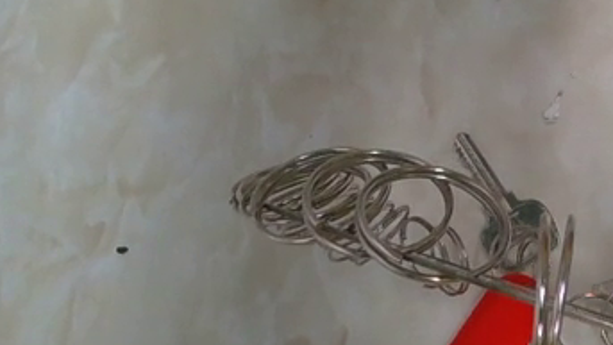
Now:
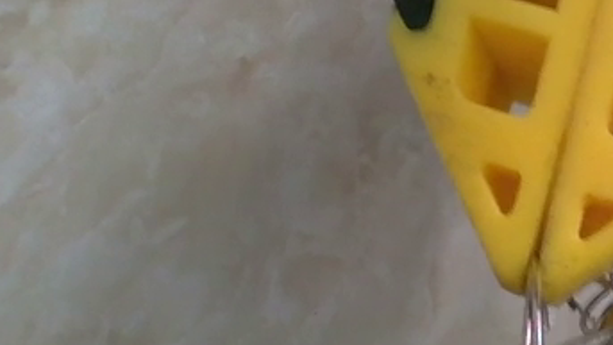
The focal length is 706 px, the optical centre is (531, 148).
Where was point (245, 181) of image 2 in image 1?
[213, 6]
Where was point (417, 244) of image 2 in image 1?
[404, 48]
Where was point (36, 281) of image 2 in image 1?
[34, 141]
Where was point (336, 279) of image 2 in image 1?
[327, 98]
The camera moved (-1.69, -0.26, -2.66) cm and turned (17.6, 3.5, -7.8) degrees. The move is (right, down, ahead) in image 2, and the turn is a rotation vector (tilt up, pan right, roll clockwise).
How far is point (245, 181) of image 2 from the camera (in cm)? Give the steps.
Same point in image 1: (213, 6)
Lens distortion: small
With the camera's turn undone = (213, 6) rotated by (-17.6, -3.5, 7.8) degrees = (176, 178)
Disparity in x = 176 - 245 = -69 px
Pixels from centre = 176 - 531 = -355 px
Depth = (focal length * move right - pixels from centre * move ahead) / disparity = (706 * (-1.69) - (-355) * (-2.66)) / (-69) = (-1193.14 - 944.3) / (-69) = -2137.44 / (-69) = 31.0 cm
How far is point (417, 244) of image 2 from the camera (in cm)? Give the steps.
Same point in image 1: (404, 48)
Lens distortion: small
With the camera's turn undone = (404, 48) rotated by (-17.6, -3.5, 7.8) degrees = (359, 246)
Disparity in x = 359 - 417 = -58 px
Pixels from centre = 359 - 531 = -172 px
Depth = (focal length * move right - pixels from centre * move ahead) / disparity = (706 * (-1.69) - (-172) * (-2.66)) / (-58) = (-1193.14 - 457.52) / (-58) = -1650.66 / (-58) = 28.5 cm
